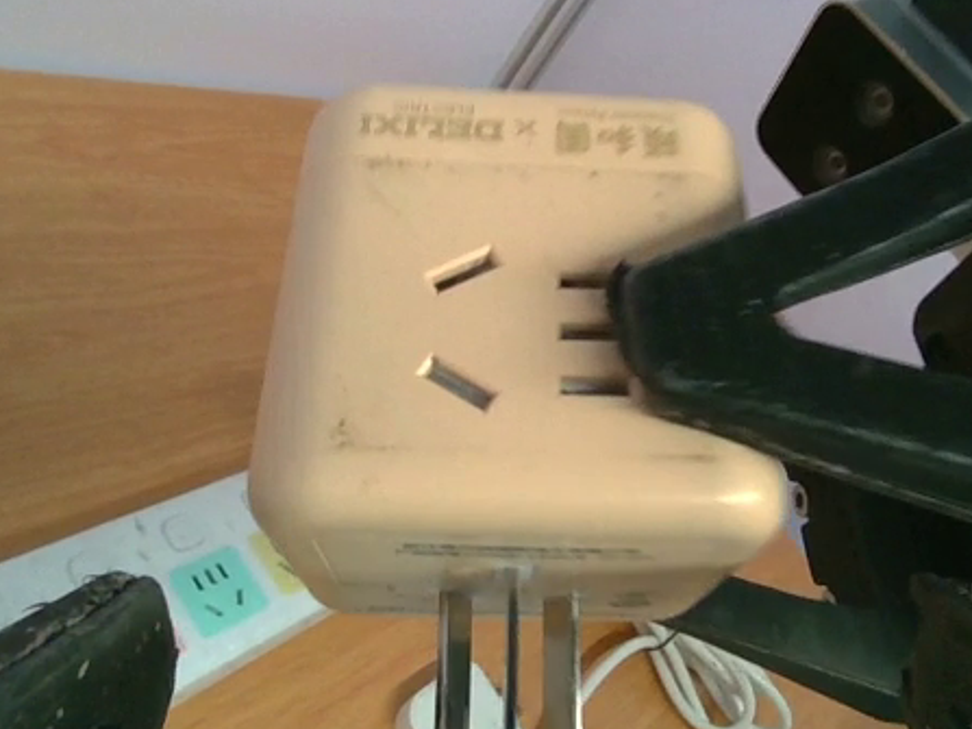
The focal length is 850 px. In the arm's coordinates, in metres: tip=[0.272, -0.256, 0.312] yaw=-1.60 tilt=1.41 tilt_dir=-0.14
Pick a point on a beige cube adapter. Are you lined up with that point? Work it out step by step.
Beige cube adapter: pixel (455, 440)
Spot straight below the gripper: (533, 626)
Error right in the image ≈ -0.019 m
Error up in the image ≈ 0.006 m
Image right, in the arm's axes = (cos(yaw), sin(yaw)) = (cos(-1.60), sin(-1.60)) = (-0.029, -1.000)
Image up, in the arm's axes = (-sin(yaw), cos(yaw)) = (1.000, -0.029)
Move = error right × image right + error up × image up = -0.019 × (-0.029, -1.000) + 0.006 × (1.000, -0.029) = (0.007, 0.019) m
Target = tip + move = (0.272, -0.256) + (0.007, 0.019) = (0.279, -0.237) m
Length of the move = √(0.007² + 0.019²) = 0.02025 m
Lined up (within 0.02 m)? 0.02025 ≥ 0.02, so no
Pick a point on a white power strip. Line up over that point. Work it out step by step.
White power strip: pixel (238, 601)
Spot straight below the gripper: (533, 626)
Error right in the image ≈ 0.018 m (measured in the arm's xy plane; from this camera angle, the point appears left of the landing spot)
Error up in the image ≈ 0.166 m
Image right, in the arm's axes = (cos(yaw), sin(yaw)) = (cos(-1.60), sin(-1.60)) = (-0.029, -1.000)
Image up, in the arm's axes = (-sin(yaw), cos(yaw)) = (1.000, -0.029)
Move = error right × image right + error up × image up = 0.018 × (-0.029, -1.000) + 0.166 × (1.000, -0.029) = (0.165, -0.023) m
Target = tip + move = (0.272, -0.256) + (0.165, -0.023) = (0.437, -0.279) m
Length of the move = √(0.165² + (-0.023)²) = 0.167 m
Lined up before the move (within 0.02 m)? 0.167 ≥ 0.02, so no
